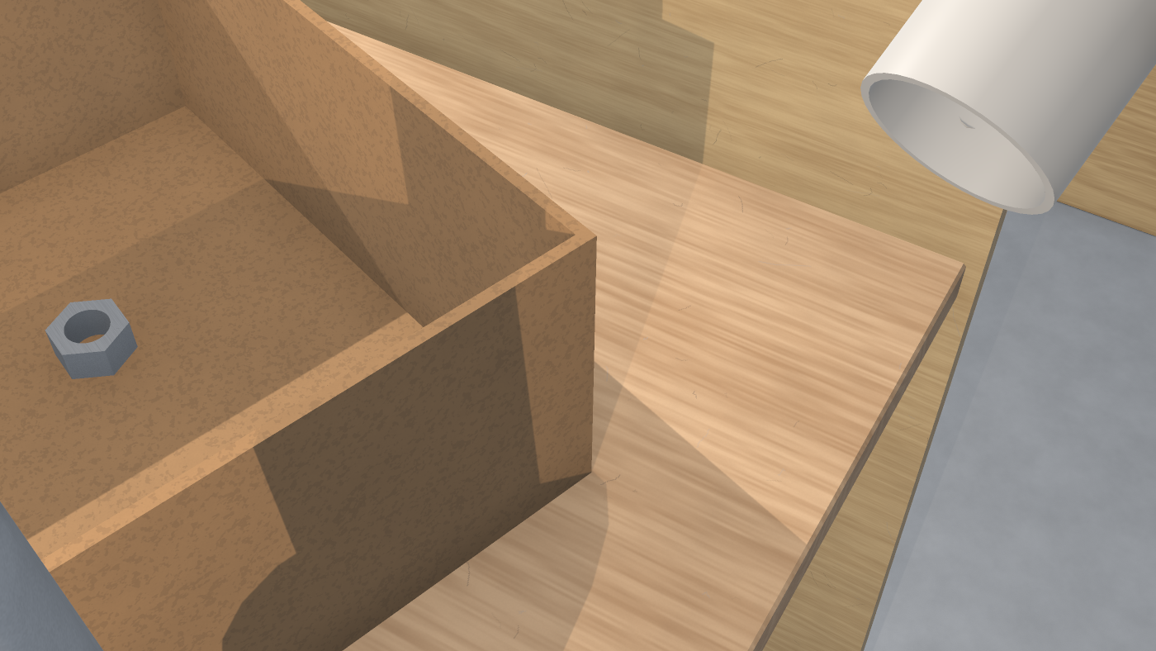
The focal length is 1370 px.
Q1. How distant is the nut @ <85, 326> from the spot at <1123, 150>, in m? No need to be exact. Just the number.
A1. 1.50

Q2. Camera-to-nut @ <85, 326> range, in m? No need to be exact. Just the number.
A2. 0.76

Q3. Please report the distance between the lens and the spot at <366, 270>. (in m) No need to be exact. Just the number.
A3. 0.79

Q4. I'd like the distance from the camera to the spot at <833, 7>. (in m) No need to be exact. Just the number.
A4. 0.74

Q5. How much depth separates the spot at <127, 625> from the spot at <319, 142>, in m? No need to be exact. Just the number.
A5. 0.24

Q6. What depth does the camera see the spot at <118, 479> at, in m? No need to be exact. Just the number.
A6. 0.70

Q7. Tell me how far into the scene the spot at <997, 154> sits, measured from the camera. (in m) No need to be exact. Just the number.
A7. 0.44

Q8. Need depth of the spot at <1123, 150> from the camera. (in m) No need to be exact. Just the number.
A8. 1.85

